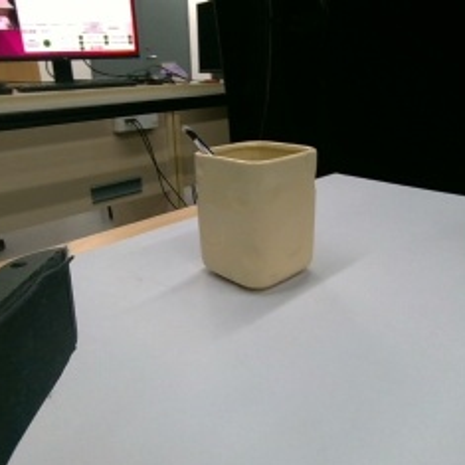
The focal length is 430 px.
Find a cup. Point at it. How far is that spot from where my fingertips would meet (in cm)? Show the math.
Where the fingertips would meet: pixel (266, 266), depth ≈ 11.4 cm
Cup: pixel (256, 210), depth ≈ 32.6 cm
Forward = object depth - fingertip depth = 32.6 - 11.4 = 21.2 cm
Right of the fingertips ≈ 1.0 cm
Down from the fingertips ≈ -2.8 cm
Straight-line distance = √(forward² + right² + down²) = √(21.2² + 1.0² + (-2.8)²) = 21.4 cm
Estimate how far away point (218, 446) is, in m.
0.211
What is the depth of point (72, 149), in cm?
144.5
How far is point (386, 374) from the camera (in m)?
0.255
